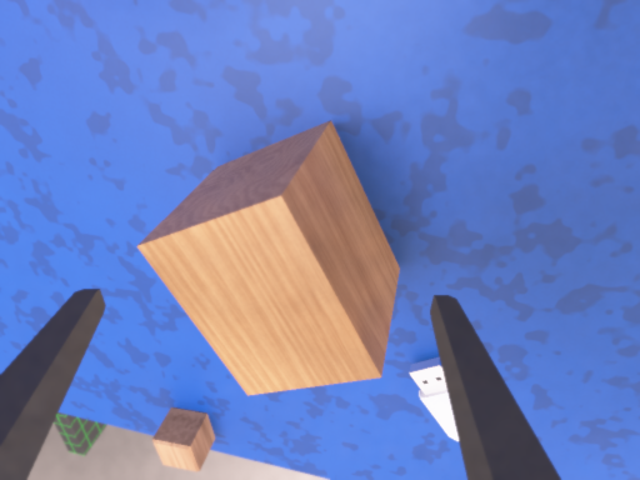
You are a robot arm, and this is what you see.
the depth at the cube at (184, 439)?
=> approx. 20.9cm
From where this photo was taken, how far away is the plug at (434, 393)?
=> approx. 16.7cm
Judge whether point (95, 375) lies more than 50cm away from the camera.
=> no
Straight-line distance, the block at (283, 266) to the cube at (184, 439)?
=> approx. 14.7cm
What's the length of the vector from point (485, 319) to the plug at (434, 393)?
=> approx. 3.6cm
